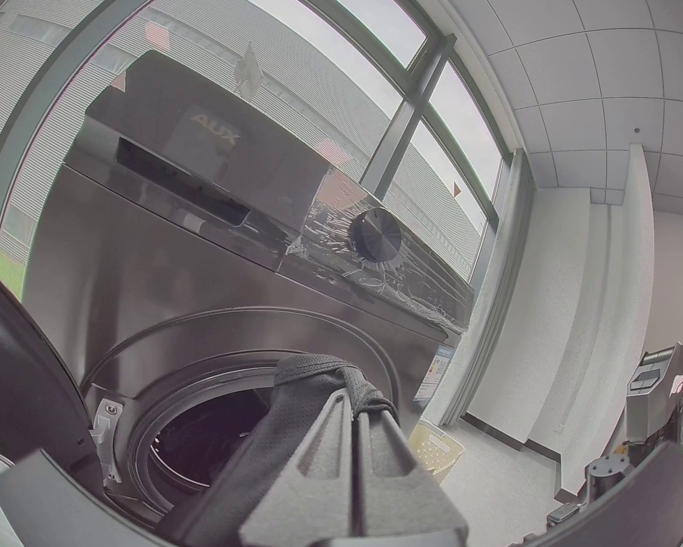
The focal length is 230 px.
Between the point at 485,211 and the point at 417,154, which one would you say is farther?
the point at 485,211

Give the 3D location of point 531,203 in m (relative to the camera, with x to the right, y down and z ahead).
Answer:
(2.178, -0.803, 2.049)

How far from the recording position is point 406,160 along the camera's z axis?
1186 mm

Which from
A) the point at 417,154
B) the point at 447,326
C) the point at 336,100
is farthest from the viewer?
the point at 417,154

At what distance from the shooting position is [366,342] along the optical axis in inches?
10.74

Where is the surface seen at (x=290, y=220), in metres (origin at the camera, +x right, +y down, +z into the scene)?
(-0.043, -0.045, 0.188)

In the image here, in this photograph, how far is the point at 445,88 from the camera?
49.11 inches

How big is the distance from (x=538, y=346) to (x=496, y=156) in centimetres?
190.9

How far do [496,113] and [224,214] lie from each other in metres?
2.513

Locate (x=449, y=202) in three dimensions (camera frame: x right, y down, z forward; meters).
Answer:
(0.777, -0.510, 1.494)

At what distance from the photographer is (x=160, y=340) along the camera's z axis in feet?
0.516

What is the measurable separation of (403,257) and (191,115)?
0.852 feet

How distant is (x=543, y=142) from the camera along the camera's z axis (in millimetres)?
1524

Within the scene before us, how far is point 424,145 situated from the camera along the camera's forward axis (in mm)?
1253

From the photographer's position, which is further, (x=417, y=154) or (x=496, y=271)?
(x=496, y=271)

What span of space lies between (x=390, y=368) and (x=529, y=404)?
2.312 meters

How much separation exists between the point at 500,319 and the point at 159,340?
2394mm

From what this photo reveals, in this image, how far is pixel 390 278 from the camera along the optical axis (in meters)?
0.262

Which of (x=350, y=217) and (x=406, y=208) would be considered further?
(x=406, y=208)

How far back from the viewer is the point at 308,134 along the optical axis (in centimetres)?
92.0

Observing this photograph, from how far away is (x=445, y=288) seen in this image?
333mm

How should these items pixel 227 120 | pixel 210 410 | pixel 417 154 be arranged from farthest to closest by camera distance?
pixel 417 154 → pixel 210 410 → pixel 227 120

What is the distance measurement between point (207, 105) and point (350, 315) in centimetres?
24.2
